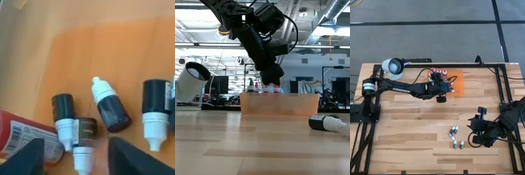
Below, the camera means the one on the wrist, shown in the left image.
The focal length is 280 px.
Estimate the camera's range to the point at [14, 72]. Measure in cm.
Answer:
29.9
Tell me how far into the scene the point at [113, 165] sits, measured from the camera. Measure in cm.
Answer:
9.6
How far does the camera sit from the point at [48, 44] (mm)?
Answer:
287
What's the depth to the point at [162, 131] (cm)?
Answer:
18.0
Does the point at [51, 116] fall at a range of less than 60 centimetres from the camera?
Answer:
yes
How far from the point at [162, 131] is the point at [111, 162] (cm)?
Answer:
8.9
